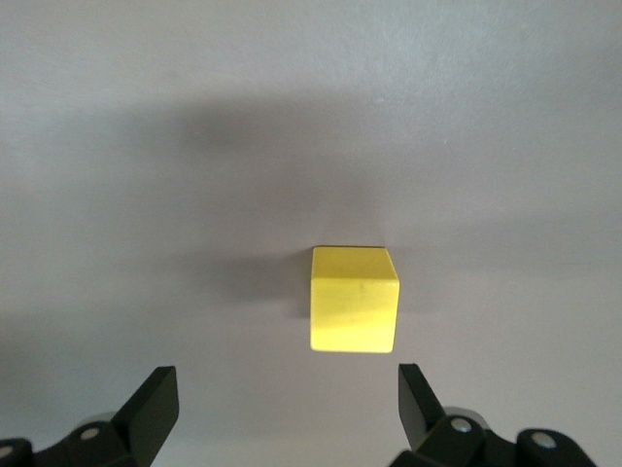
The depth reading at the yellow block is 206 mm.
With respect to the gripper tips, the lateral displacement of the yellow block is 34 mm right.
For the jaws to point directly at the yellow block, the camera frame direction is up.
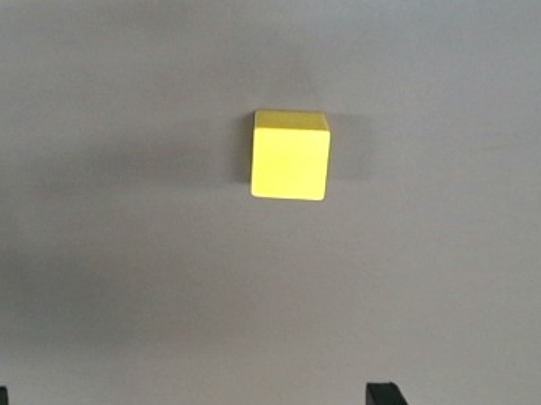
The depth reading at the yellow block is 393 mm.
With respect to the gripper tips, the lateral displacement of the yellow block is 53 mm right.
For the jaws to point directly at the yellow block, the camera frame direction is up.
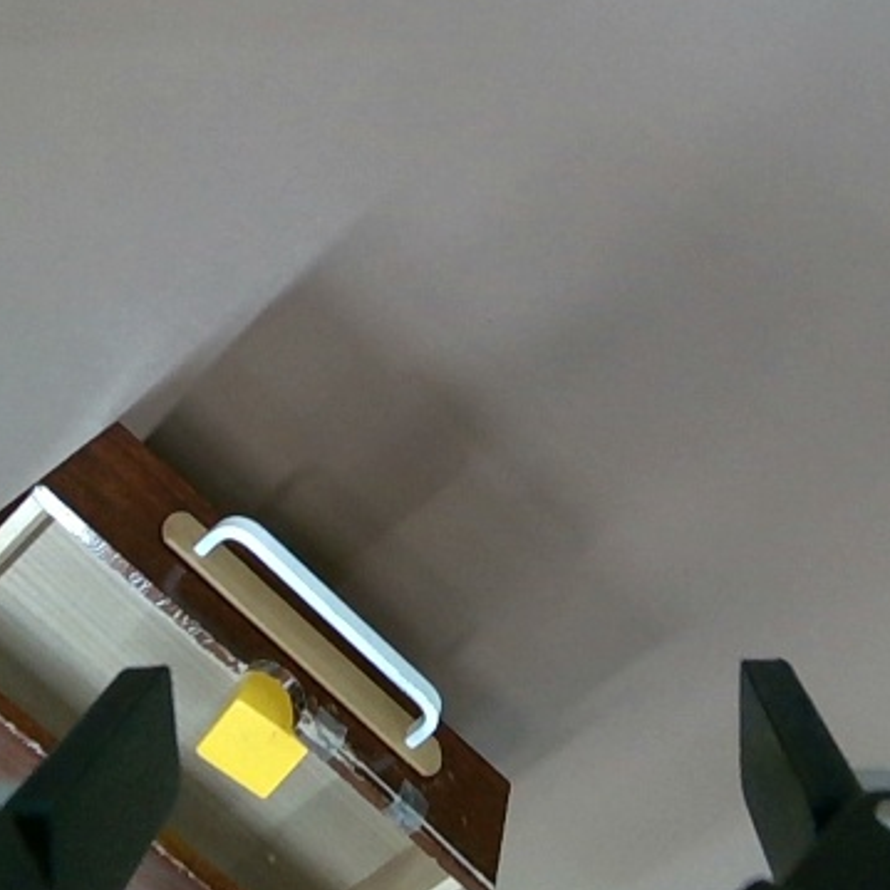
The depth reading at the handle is 502 mm.
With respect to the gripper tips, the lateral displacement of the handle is 136 mm left.
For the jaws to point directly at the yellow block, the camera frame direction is down.
